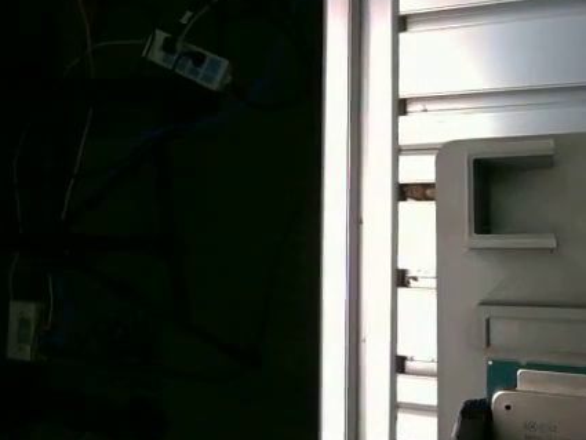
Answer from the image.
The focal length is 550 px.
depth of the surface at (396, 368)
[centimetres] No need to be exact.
23 cm.

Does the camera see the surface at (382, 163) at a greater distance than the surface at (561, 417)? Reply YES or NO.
YES.

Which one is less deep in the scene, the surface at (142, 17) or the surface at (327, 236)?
The surface at (327, 236).

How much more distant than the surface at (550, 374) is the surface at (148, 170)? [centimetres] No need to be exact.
108 cm.

